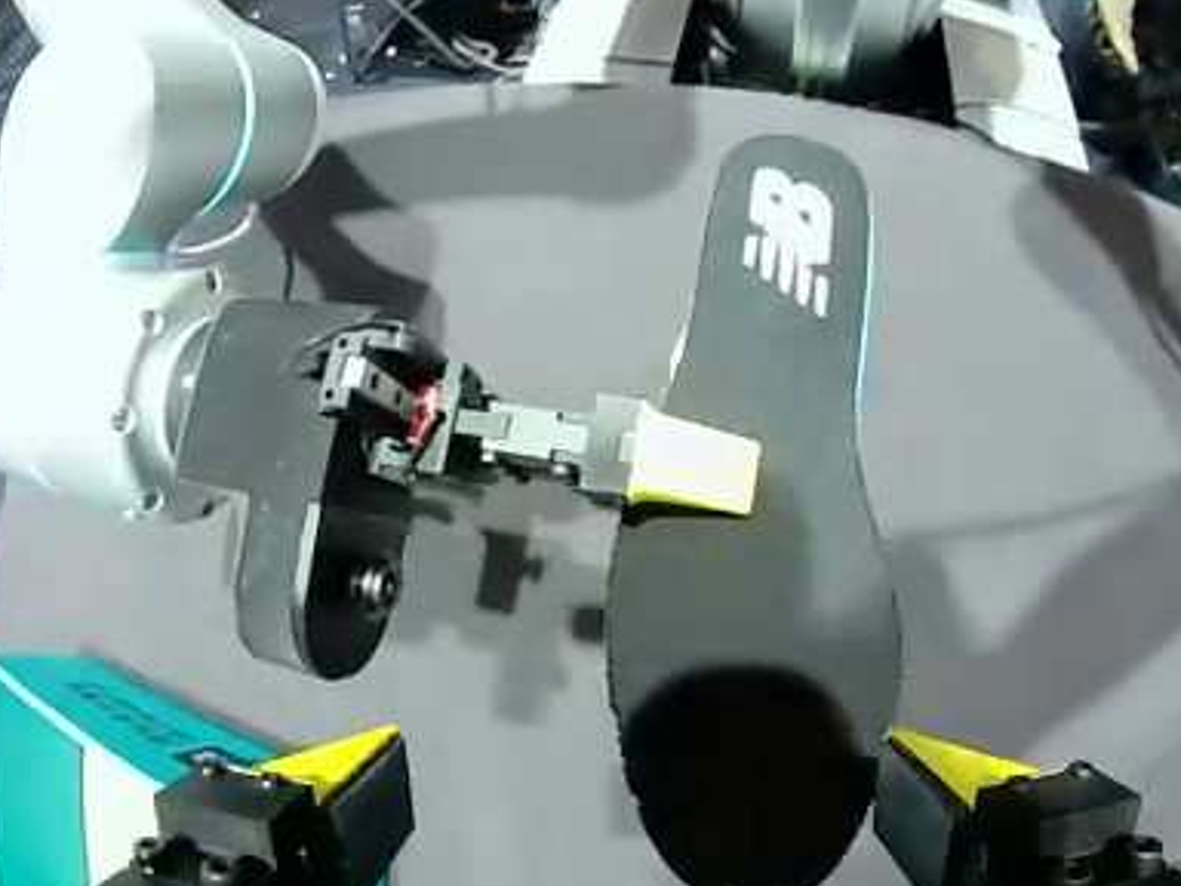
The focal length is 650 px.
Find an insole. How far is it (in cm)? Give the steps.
Position in the image: (751, 632)
Endpoints: (623, 528), (868, 514)
Span in pixels = sqrt((868 - 623)**2 + (528 - 514)**2) = 245 px
Physical span ~ 7.3 cm
Depth = focal length * physical span / span in pixels = 650 * 7.3 / 245 = 19.4 cm
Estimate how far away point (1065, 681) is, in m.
0.390
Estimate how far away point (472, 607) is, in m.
0.422
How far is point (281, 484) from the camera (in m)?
0.161
